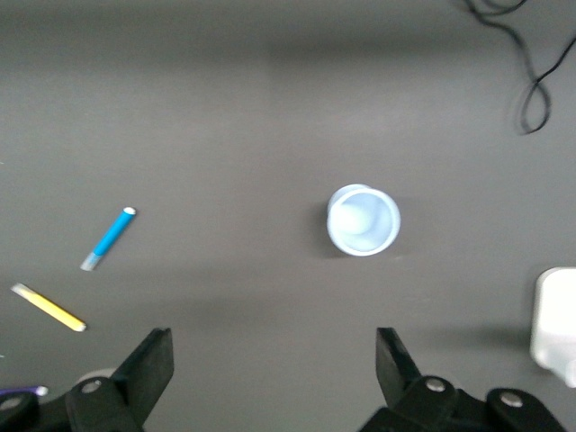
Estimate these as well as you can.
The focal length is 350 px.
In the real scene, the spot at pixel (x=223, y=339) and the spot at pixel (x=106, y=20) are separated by 0.542 m, point to point.
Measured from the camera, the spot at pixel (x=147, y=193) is 0.564 m away.
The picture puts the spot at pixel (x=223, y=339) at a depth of 0.599 m.
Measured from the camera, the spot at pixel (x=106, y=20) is 0.525 m away.
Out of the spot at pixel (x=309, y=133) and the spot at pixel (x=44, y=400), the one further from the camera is the spot at pixel (x=44, y=400).
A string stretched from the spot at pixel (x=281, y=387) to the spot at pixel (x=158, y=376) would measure 0.530 m.
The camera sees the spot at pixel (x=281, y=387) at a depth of 0.610 m.
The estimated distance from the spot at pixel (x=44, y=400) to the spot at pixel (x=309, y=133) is 0.669 m.
